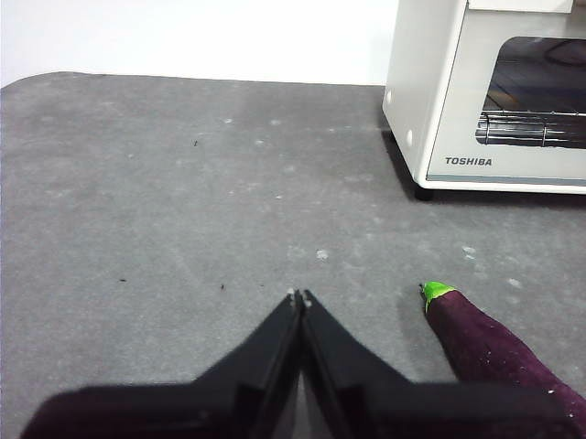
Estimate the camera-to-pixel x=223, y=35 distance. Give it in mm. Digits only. 701
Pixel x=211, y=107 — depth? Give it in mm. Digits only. 615
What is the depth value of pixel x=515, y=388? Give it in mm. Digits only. 56
